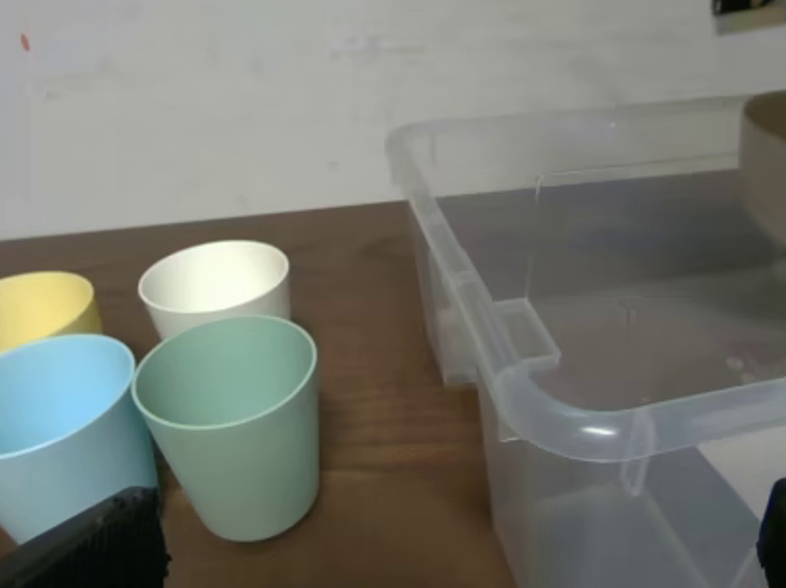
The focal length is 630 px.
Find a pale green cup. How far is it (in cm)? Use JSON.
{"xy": [225, 381], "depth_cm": 30.9}
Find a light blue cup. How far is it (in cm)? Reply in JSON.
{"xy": [25, 469], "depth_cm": 23.3}
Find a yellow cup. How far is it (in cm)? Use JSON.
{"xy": [29, 306], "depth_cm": 33.6}
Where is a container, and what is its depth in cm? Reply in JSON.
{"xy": [696, 367], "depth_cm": 38.3}
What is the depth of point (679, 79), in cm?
59.6
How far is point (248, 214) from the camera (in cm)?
60.3
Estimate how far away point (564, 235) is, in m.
0.431
